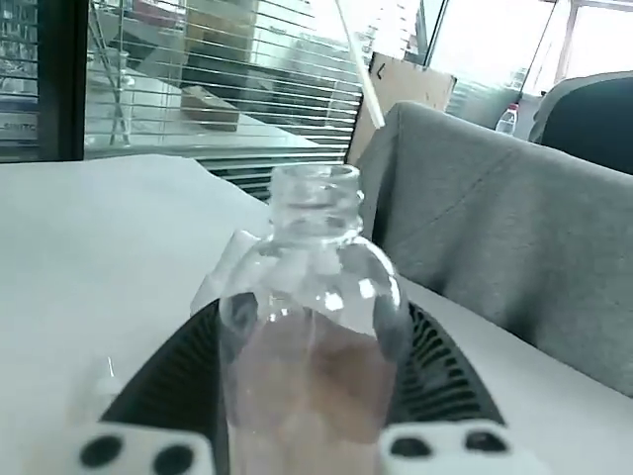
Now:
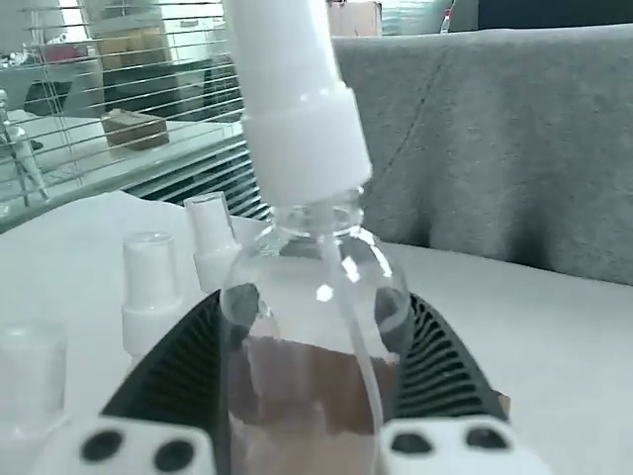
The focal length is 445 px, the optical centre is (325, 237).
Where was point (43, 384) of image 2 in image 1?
[129, 289]
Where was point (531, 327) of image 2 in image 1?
[505, 380]
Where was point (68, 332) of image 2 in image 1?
[149, 258]
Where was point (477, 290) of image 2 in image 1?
[470, 340]
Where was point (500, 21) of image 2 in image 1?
[556, 136]
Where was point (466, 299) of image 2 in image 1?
[460, 344]
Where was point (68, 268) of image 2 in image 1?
[150, 209]
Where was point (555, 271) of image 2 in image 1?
[537, 347]
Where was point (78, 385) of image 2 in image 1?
[156, 299]
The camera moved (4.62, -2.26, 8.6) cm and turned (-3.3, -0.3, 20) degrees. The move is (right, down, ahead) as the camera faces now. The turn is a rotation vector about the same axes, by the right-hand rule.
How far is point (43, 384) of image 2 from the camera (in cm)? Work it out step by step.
Same point in image 1: (129, 289)
Lens distortion: small
With the camera's turn undone = (129, 289) rotated by (3.3, 0.3, -20) degrees = (158, 326)
Disparity in x = 158 - 43 = 115 px
Pixels from centre = 158 - 325 = -167 px
Depth = (focal length * move right - pixels from centre * move ahead) / disparity = (445 * 4.62 - (-167) * 8.6) / 115 = (2055.9 - (-1436.2)) / 115 = 3492.1 / 115 = 30.4 cm
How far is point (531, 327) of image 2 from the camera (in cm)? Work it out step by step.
Same point in image 1: (505, 380)
Lens distortion: small
With the camera's turn undone = (505, 380) rotated by (3.3, 0.3, -20) degrees = (539, 284)
Disparity in y = 284 - 327 = -43 px
Pixels from centre = 284 - 237 = 47 px
Depth = (focal length * move down - pixels from centre * move ahead) / disparity = (445 * (-2.26) - 47 * 8.6) / (-43) = (-1005.7 - 404.2) / (-43) = -1409.9 / (-43) = 32.8 cm
